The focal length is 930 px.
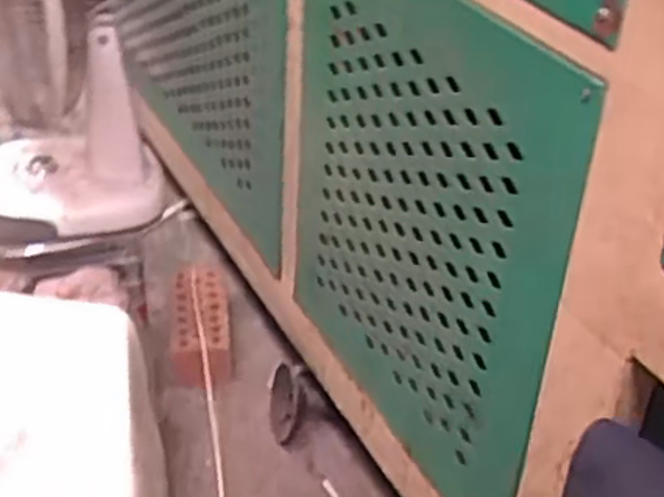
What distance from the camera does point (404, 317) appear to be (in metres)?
1.219

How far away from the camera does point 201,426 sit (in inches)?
62.16

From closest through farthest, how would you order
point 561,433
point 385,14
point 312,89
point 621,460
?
point 621,460 < point 561,433 < point 385,14 < point 312,89

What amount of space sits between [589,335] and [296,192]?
0.695 metres

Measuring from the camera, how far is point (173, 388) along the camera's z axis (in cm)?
166.0

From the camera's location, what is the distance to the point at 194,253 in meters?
2.061

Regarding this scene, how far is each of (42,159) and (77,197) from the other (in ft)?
0.352

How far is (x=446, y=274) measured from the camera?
1.089 metres

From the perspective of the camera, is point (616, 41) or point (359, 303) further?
point (359, 303)

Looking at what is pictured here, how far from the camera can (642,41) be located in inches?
27.86

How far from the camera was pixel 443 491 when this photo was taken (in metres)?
1.223

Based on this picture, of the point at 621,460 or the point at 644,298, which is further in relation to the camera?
the point at 644,298

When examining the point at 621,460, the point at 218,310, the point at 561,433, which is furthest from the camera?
the point at 218,310

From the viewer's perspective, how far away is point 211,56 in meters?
1.639

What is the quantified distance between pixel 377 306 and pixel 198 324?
529mm

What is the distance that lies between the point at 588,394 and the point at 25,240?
894mm

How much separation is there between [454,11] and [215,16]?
724 millimetres

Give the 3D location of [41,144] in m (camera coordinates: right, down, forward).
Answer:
(-0.472, -0.171, 1.540)

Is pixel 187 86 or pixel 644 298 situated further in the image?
pixel 187 86

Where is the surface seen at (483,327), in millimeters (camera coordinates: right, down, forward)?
(172, 89, 1040)

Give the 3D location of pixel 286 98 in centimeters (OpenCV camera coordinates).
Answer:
(-6.9, -22.7, 140.7)

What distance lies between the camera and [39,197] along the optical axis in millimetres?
1446

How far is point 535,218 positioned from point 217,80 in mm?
866
